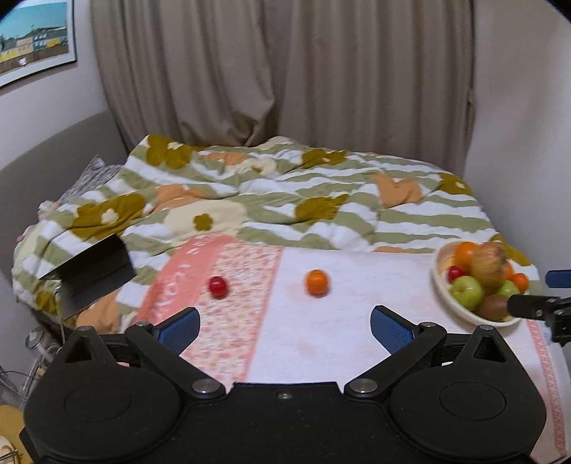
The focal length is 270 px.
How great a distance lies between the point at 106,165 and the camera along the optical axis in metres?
1.271

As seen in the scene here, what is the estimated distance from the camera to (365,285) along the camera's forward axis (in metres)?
0.404

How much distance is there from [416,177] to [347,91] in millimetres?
611

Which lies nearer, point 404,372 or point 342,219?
point 404,372

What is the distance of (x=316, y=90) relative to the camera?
1250mm

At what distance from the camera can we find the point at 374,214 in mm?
845

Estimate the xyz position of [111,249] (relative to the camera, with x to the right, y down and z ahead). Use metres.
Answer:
(-0.555, -0.001, 0.725)

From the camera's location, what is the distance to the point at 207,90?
3.888ft

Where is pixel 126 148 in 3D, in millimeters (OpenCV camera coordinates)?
(-1056, -674, 1456)

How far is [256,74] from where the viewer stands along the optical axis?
111.3 cm

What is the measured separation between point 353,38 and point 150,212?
127.8 centimetres

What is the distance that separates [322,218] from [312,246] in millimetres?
176

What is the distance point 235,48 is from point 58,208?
1093 millimetres

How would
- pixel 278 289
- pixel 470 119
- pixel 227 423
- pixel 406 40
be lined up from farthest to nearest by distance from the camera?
pixel 470 119 → pixel 406 40 → pixel 278 289 → pixel 227 423

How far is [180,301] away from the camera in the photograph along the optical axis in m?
0.389

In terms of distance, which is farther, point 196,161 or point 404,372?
point 196,161

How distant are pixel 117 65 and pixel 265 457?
1853mm

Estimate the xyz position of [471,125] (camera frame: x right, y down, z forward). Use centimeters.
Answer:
(99.0, -65.6, 104.3)

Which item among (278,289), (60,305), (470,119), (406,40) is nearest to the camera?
(278,289)

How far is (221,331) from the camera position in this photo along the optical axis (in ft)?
1.144

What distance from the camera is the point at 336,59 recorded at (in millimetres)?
1097

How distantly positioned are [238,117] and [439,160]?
1200mm

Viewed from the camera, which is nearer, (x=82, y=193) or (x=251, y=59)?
(x=82, y=193)
